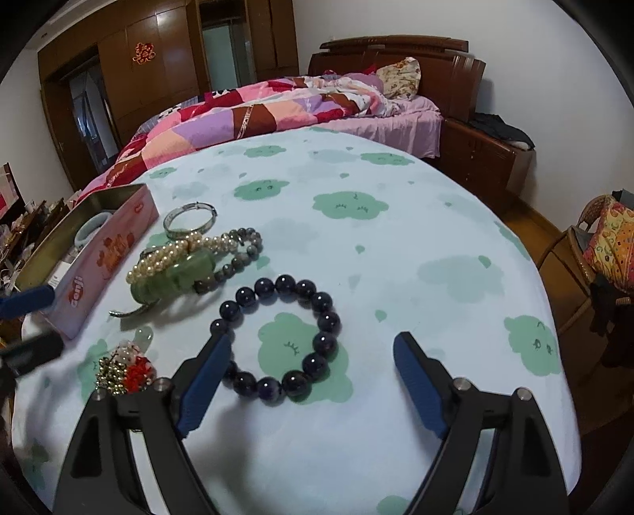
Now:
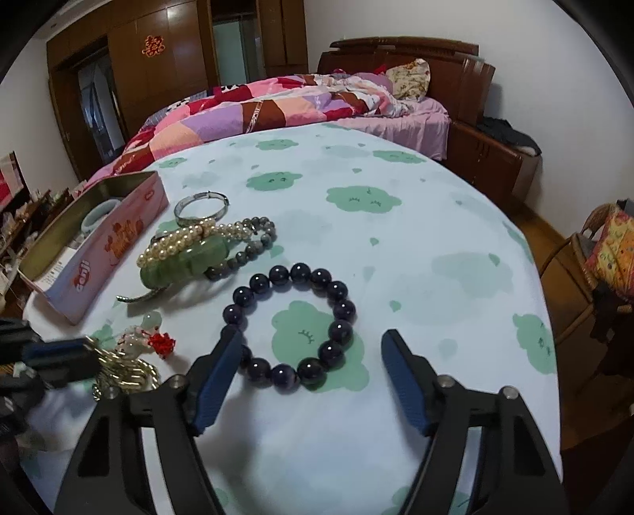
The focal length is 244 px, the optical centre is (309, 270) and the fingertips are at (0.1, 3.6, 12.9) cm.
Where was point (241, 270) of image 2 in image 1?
[228, 282]
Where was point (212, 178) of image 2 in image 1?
[201, 188]
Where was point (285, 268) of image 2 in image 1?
[270, 281]
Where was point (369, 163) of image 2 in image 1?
[357, 167]
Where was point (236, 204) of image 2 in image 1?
[223, 214]
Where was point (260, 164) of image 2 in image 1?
[247, 172]
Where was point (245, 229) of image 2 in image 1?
[231, 241]
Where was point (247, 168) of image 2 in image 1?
[234, 177]
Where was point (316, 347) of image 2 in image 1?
[301, 359]
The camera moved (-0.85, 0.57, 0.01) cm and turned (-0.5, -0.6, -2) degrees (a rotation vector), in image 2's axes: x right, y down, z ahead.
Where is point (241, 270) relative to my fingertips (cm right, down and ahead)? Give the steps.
In image 1: (228, 282)
Lens distortion: too large to triangulate
Depth by eye ≈ 17.3 cm
Right of the camera ≈ -5.0 cm
Down from the camera ≈ 0.0 cm
Offset = (right, down, depth) - fingertips = (-5.0, 0.0, 17.3) - (0.1, 3.6, 12.9) = (-5.1, -3.6, 4.4) cm
Would the fingertips close on that exact spot? no
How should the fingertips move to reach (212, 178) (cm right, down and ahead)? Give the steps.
In image 1: (201, 188)
Lens distortion: too large to triangulate
Depth by eye ≈ 28.9 cm
Right of the camera ≈ -12.9 cm
Down from the camera ≈ -12.2 cm
Offset = (right, down, depth) - fingertips = (-12.9, -12.2, 28.9) - (0.1, 3.6, 12.9) = (-13.0, -15.8, 16.0) cm
Would the fingertips close on that exact spot? no
